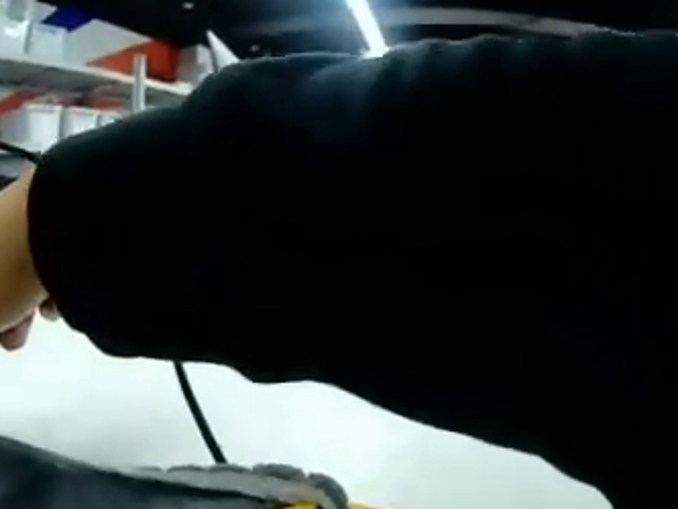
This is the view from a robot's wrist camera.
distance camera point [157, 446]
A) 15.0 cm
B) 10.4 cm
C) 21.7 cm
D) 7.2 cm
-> C)
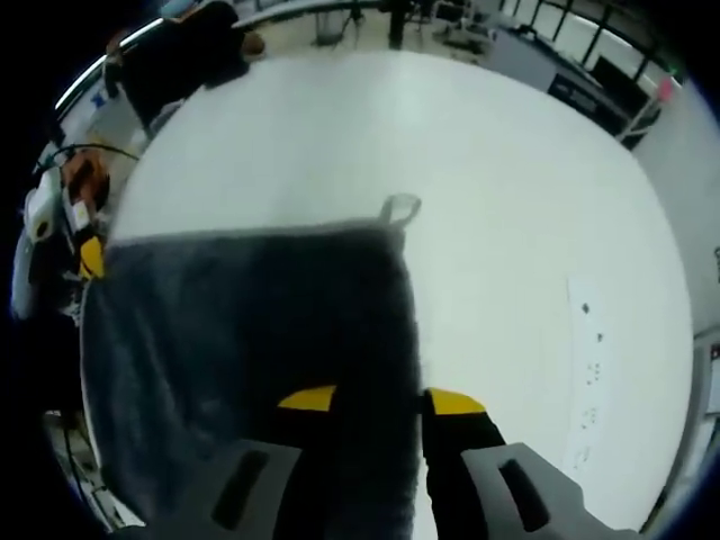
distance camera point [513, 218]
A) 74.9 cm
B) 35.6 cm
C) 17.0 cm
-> C)
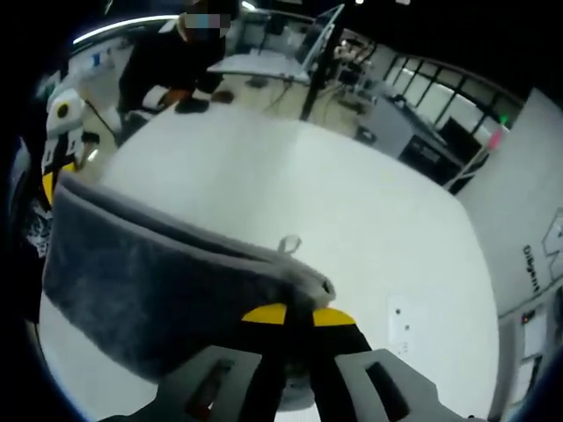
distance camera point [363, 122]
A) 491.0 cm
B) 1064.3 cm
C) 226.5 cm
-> C)
